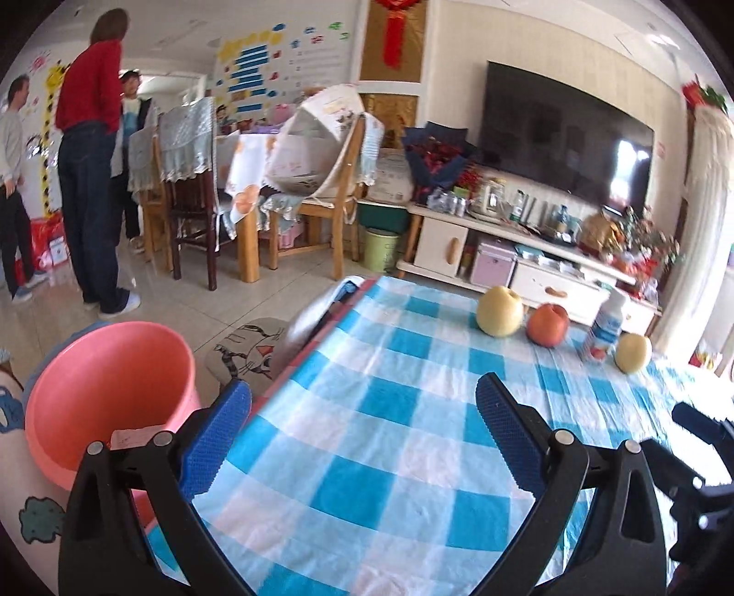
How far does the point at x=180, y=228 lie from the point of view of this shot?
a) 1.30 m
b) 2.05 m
a)
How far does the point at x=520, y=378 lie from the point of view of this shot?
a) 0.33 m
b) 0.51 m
a)
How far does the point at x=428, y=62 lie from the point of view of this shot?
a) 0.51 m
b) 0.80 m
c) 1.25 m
c)
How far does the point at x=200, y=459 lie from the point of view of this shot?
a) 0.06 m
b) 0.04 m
a)
